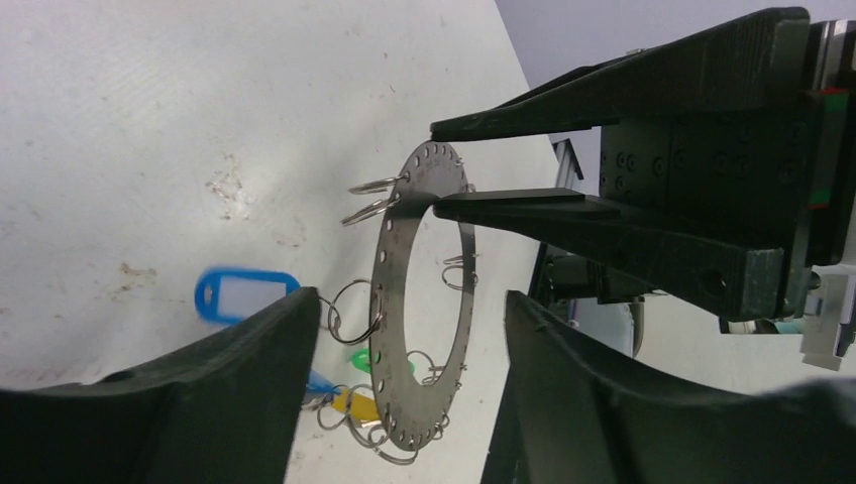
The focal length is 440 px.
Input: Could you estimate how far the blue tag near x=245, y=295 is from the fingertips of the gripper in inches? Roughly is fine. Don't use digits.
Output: Five inches.
